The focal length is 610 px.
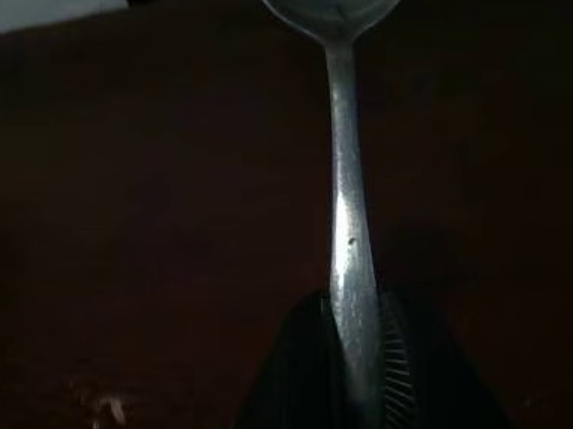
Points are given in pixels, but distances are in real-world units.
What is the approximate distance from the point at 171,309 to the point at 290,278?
45 mm

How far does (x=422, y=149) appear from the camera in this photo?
27.2 centimetres

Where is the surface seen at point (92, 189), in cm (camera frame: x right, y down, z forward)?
(-9.6, -1.2, 30.0)

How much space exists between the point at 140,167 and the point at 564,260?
20.2 cm

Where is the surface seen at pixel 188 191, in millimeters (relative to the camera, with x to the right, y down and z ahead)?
(-46, -11, 283)

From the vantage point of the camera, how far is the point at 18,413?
0.200 m

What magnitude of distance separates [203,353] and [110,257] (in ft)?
0.242

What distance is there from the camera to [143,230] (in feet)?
0.871

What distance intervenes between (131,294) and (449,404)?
180 millimetres

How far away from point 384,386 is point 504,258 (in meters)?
0.144

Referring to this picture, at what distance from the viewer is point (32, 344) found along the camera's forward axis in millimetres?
224

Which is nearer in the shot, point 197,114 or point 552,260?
point 552,260

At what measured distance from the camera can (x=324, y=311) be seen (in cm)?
9.4

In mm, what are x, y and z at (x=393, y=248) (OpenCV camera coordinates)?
(40, 13, 227)

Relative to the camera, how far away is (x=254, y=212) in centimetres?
26.0

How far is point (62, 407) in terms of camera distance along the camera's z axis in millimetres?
199

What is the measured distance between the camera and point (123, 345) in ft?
0.705

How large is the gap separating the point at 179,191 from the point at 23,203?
8.4 cm

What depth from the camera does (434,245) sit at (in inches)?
8.82

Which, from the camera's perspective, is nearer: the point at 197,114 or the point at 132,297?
the point at 132,297

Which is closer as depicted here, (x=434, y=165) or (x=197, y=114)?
(x=434, y=165)
